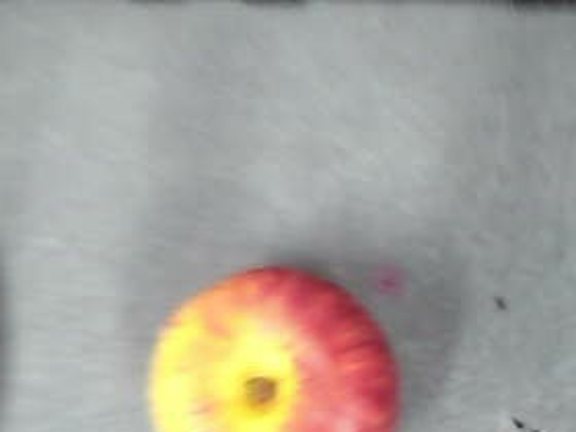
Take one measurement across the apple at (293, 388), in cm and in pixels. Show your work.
Physical size: about 7.0 cm
Opposite edges: (151, 388), (400, 388)
Apparent size = 400 - 151 = 249 px
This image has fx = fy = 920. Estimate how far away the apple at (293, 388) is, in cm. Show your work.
Depth = focal length * physical size / apparent size = 920 * 7.0 / 249 = 25.9 cm
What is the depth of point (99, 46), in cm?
37.1
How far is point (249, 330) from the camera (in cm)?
25.9
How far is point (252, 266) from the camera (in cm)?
33.0
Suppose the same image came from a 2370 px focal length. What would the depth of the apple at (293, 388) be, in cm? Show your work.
Depth = focal length * physical size / apparent size = 2370 * 7.0 / 249 = 66.6 cm
